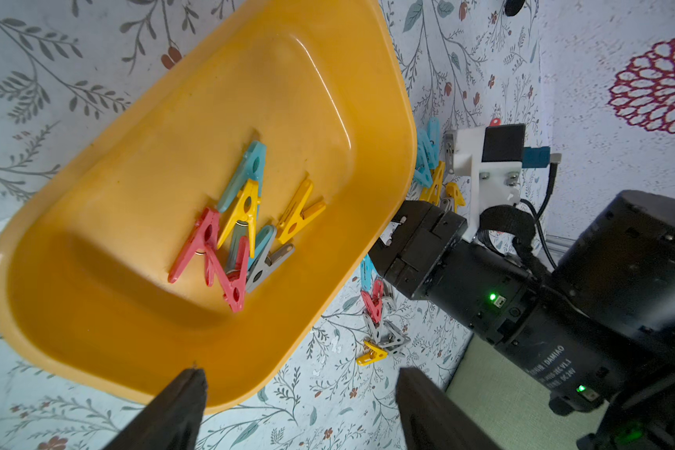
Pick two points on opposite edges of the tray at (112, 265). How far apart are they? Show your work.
Physical size ≈ 24.0 cm
Edges: (57, 375), (396, 62)
Size in the image = √((396 - 57)² + (375 - 62)²) = 461 px
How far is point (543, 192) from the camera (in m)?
0.639
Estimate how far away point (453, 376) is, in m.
0.615
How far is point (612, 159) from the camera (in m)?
0.526
